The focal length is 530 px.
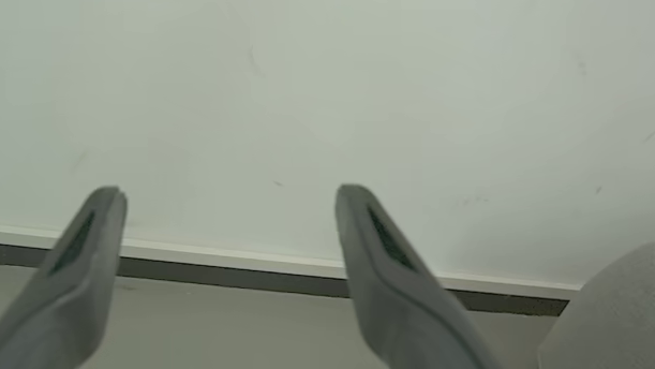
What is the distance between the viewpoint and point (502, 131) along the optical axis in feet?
2.56

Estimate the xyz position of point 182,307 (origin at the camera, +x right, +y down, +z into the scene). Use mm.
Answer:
(-214, 184, 761)

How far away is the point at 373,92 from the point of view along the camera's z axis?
0.70m

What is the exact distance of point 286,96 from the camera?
2.220ft

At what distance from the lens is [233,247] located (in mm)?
789

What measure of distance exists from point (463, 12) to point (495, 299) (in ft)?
1.66

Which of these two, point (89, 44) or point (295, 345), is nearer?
point (89, 44)

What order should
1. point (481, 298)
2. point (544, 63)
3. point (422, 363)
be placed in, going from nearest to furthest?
point (422, 363)
point (544, 63)
point (481, 298)

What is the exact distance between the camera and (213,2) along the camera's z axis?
0.59 metres

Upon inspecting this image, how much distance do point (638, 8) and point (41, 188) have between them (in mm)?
811

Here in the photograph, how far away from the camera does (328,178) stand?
0.76m

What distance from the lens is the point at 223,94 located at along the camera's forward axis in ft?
2.15

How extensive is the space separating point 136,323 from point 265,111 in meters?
0.35

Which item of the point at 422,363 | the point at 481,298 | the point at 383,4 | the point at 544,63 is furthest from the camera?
the point at 481,298

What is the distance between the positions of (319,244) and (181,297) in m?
0.23

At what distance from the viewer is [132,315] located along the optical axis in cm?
71.7

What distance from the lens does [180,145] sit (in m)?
0.68

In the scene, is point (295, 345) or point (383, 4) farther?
point (295, 345)

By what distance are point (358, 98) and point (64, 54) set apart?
376 millimetres

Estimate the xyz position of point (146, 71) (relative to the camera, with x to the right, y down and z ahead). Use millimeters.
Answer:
(-222, -140, 614)

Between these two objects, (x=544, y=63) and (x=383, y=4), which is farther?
(x=544, y=63)

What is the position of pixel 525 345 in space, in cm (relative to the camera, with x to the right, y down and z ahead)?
(31.2, 25.9, 92.5)

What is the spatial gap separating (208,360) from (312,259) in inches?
8.92
